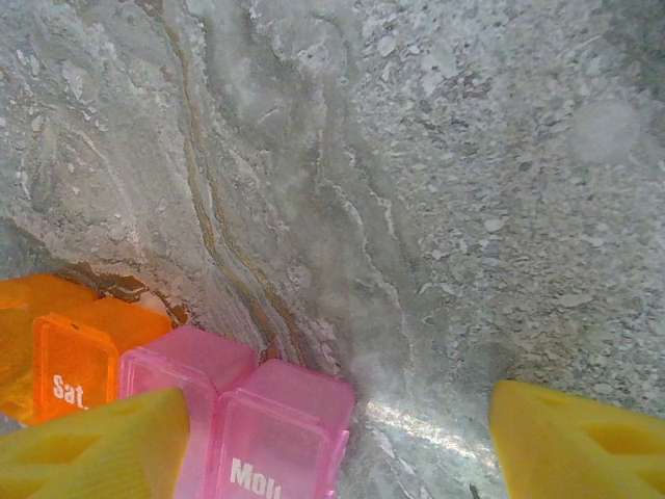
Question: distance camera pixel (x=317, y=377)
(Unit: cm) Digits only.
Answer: 10.3

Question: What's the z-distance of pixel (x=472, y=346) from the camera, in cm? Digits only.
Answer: 9.4

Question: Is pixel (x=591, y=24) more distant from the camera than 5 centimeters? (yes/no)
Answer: Yes

